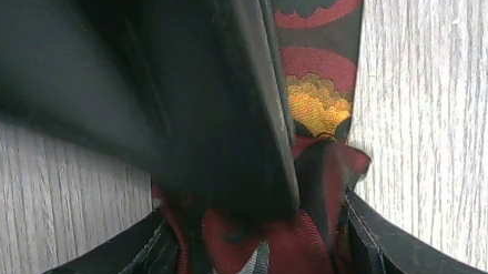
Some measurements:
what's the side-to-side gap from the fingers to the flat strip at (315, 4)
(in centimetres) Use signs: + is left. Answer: -1.7
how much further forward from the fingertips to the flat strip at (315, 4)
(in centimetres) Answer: 5.1
